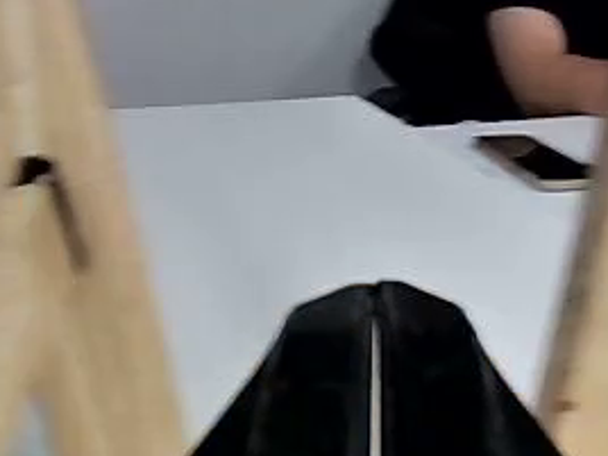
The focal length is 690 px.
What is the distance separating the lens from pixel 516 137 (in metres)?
0.743

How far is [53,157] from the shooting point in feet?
0.553

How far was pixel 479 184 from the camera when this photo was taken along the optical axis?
606 mm

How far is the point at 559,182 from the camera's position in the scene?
0.597m

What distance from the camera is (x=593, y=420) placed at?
184 millimetres

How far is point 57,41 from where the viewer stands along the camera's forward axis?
0.162 metres

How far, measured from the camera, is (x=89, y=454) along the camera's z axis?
19.9cm
